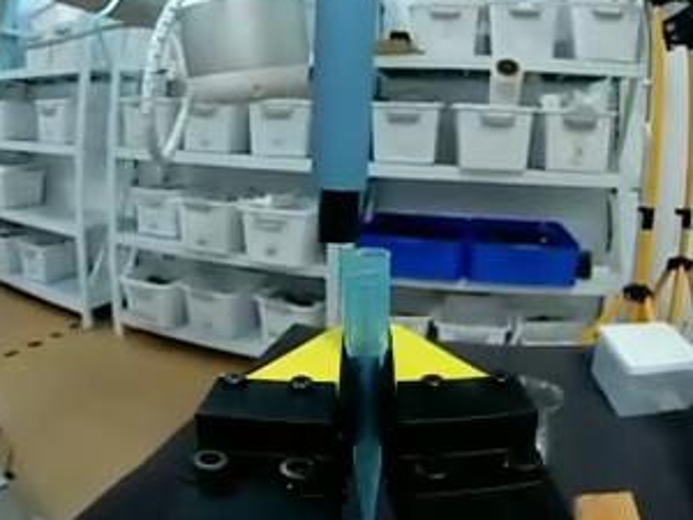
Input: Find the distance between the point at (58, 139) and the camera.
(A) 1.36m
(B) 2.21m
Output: (B) 2.21m
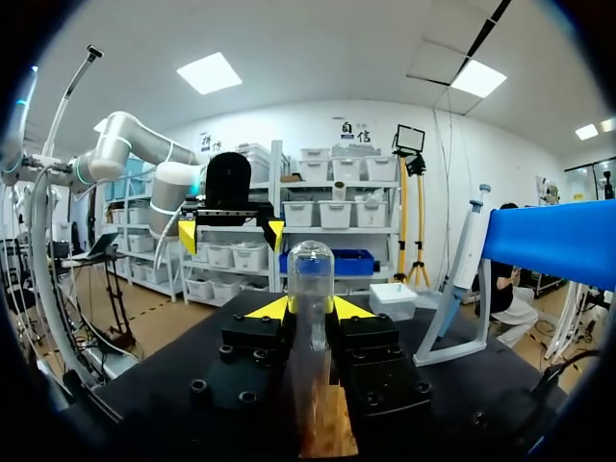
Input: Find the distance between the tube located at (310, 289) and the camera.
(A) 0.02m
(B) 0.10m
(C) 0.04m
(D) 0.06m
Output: (B) 0.10m
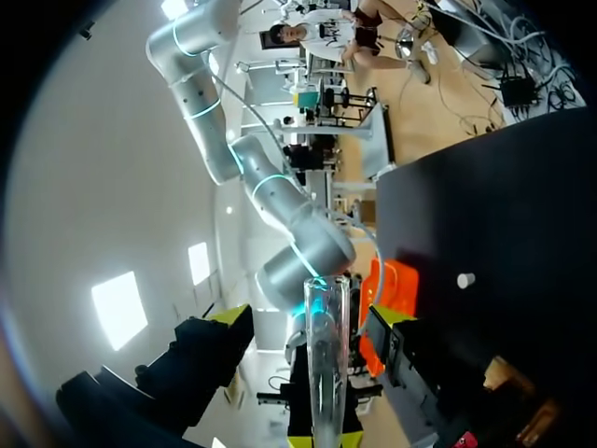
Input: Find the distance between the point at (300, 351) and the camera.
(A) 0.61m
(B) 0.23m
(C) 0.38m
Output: (B) 0.23m
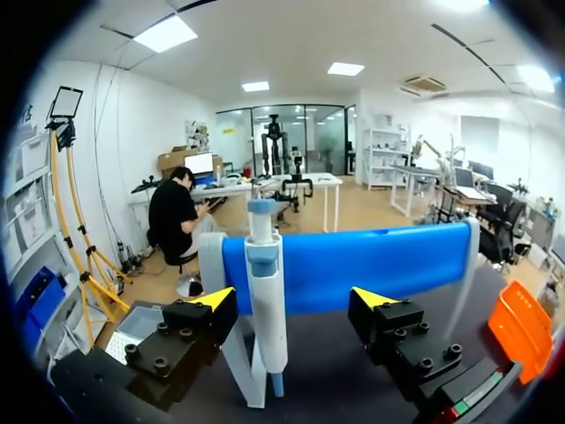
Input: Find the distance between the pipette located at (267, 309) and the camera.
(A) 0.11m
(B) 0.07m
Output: (A) 0.11m
